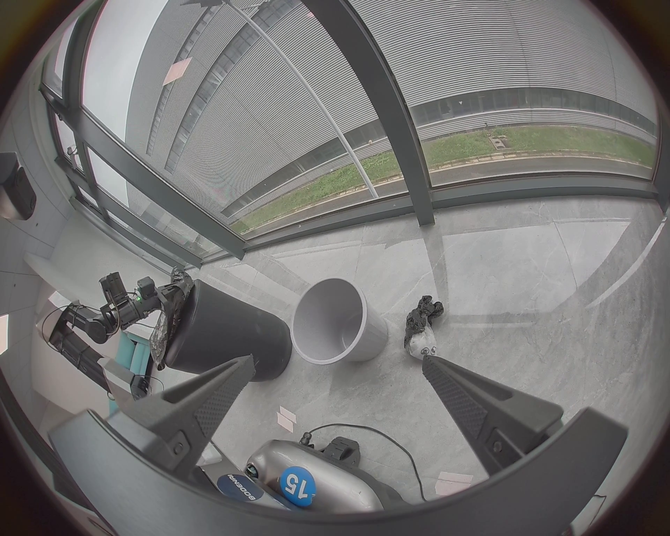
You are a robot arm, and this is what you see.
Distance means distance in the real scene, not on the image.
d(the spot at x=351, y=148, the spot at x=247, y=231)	106.2 centimetres
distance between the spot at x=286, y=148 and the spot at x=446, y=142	62.4 centimetres
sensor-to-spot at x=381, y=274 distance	68.6 centimetres
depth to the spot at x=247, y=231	134.2 centimetres
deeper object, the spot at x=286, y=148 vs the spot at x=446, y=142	The spot at x=286, y=148
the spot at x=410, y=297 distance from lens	57.9 centimetres
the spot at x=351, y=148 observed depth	61.8 centimetres
